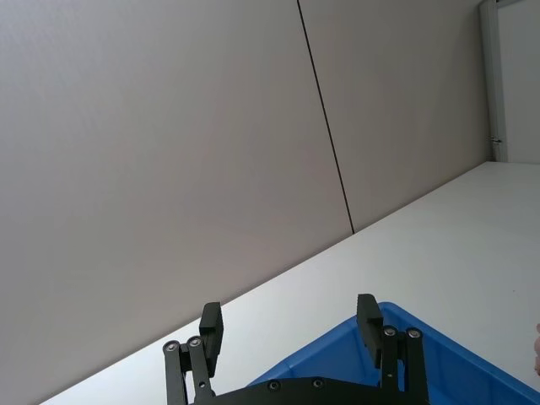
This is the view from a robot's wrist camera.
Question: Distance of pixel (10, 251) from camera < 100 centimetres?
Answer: yes

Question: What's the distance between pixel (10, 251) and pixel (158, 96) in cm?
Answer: approximately 27.9 centimetres

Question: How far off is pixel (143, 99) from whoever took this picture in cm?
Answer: approximately 46.4 centimetres

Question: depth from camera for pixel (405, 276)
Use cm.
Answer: approximately 48.9 centimetres

